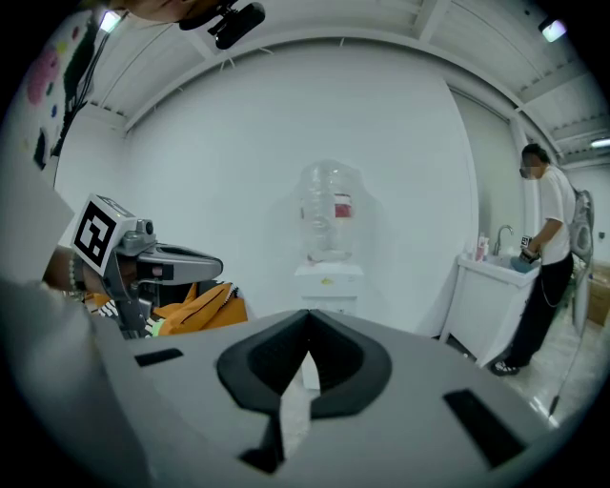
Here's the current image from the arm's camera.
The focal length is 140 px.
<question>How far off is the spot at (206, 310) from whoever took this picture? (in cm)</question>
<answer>I'd say 60.9 centimeters.</answer>
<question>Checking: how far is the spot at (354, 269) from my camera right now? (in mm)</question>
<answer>Around 608 millimeters.</answer>
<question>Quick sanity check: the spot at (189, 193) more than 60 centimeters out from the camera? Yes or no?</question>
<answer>Yes.</answer>
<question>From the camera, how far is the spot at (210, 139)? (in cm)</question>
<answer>It's about 87.2 centimeters away.</answer>
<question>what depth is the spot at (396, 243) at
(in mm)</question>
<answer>Depth: 810 millimeters.</answer>
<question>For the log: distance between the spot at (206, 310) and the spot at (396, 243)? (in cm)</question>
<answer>Roughly 114.6 centimeters in a straight line.</answer>
